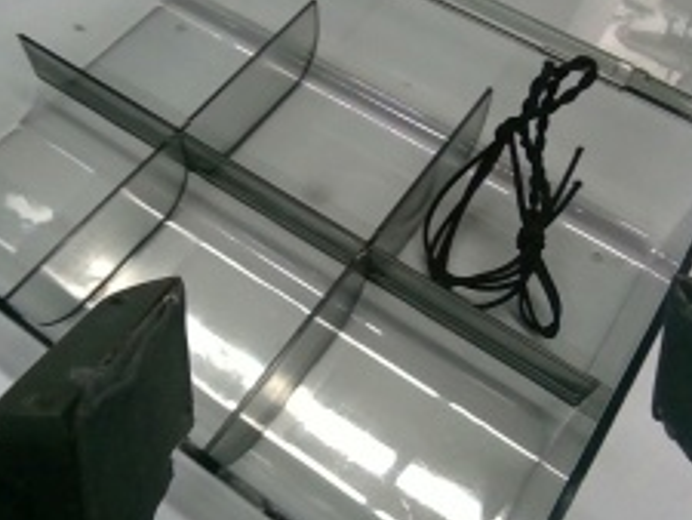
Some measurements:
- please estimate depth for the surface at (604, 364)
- The surface at (604, 364) sits about 15.3 centimetres away.
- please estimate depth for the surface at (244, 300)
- The surface at (244, 300) sits about 17.8 centimetres away.
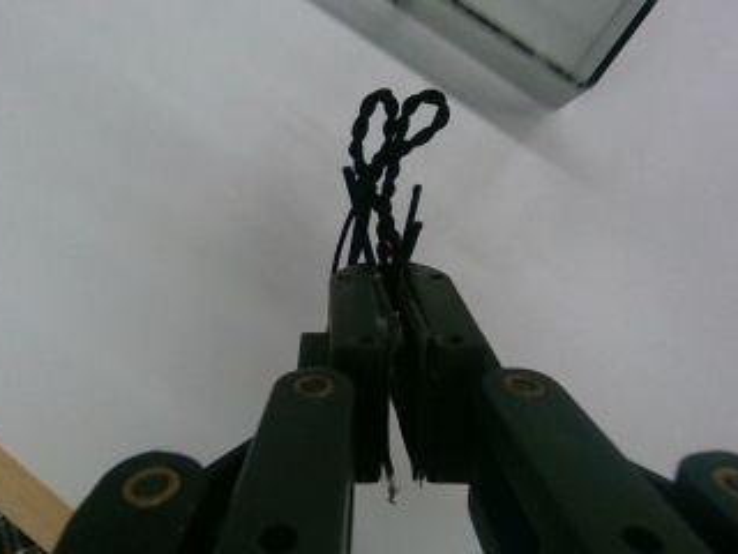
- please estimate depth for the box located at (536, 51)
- The box located at (536, 51) sits about 16.9 centimetres away.
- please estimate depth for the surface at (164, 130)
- The surface at (164, 130) sits about 18.9 centimetres away.
